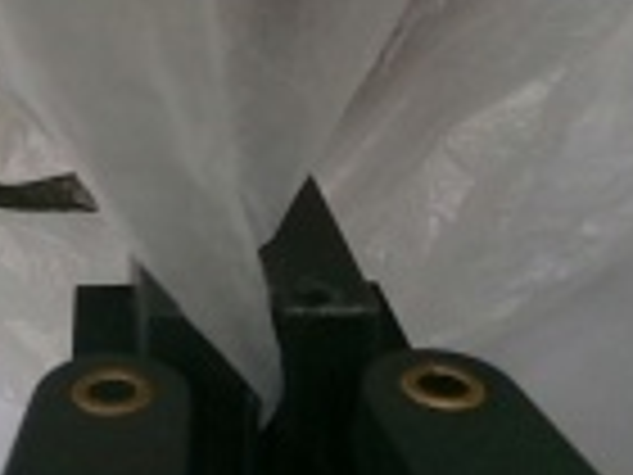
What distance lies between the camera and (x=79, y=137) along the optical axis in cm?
9.2

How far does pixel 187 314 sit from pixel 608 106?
0.077 metres

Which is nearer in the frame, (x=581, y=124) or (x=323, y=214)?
(x=323, y=214)

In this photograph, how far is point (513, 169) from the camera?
133 millimetres

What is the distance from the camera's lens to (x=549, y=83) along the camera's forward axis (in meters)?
0.140

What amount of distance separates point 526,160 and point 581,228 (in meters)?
0.011

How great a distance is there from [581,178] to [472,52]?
2.4 cm

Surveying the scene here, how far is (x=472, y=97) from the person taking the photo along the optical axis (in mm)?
140

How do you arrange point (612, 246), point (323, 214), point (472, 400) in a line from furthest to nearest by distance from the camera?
point (612, 246), point (323, 214), point (472, 400)

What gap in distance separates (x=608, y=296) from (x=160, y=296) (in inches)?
2.65

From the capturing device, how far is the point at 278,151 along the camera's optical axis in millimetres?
112

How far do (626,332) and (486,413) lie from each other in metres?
0.073

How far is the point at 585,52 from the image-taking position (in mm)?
142

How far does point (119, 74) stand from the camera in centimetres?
9.4

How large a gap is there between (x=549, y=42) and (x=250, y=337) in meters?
0.080

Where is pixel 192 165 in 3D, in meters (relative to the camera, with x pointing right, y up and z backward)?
(-0.012, 0.007, -0.093)

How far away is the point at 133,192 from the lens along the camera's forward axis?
9.1 centimetres

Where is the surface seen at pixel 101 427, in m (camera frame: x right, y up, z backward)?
(-0.015, -0.013, -0.069)

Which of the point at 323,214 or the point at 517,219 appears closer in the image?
the point at 323,214

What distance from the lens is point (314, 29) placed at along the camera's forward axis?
0.410 feet

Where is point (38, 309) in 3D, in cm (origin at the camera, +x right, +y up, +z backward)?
(-3.7, -1.0, -12.9)

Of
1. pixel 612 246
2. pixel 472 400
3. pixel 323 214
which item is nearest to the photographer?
pixel 472 400
